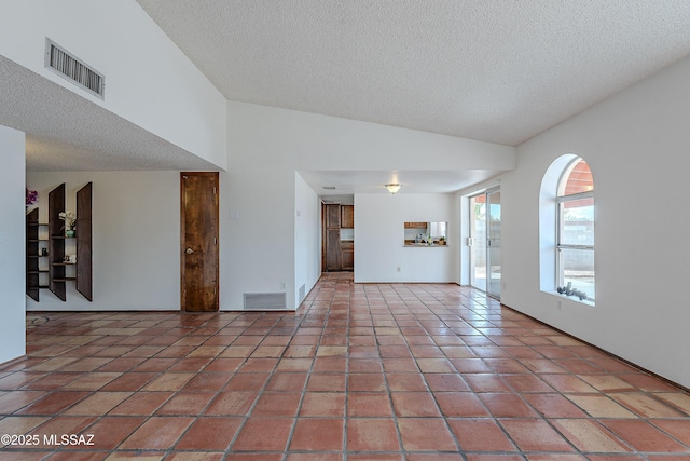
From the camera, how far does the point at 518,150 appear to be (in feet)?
16.8

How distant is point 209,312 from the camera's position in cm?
525

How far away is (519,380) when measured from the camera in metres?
2.76

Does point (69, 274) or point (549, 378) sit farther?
point (69, 274)

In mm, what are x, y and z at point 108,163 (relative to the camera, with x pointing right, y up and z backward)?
(-3315, 936, -4812)

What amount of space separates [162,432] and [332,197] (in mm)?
7438

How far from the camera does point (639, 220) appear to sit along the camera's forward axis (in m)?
2.98

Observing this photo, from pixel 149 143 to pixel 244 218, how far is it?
73.8 inches

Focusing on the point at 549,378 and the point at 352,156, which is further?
the point at 352,156

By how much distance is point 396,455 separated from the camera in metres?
1.85

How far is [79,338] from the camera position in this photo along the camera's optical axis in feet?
13.0

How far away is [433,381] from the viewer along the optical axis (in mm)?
2740

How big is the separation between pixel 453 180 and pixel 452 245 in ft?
7.85

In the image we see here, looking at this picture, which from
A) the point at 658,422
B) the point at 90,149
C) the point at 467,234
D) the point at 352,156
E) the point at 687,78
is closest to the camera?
the point at 658,422

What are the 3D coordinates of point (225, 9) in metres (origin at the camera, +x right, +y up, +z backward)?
(-1.01, 1.87, -2.91)

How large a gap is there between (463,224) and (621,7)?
5.83m

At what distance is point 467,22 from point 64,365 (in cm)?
449

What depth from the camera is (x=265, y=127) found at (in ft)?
17.1

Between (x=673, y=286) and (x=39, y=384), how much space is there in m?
5.03

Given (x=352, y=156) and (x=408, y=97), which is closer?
(x=408, y=97)

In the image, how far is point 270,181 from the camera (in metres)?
5.25

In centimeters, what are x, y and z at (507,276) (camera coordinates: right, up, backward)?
(258, -74, -546)

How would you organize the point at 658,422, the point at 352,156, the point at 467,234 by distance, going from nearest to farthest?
the point at 658,422, the point at 352,156, the point at 467,234
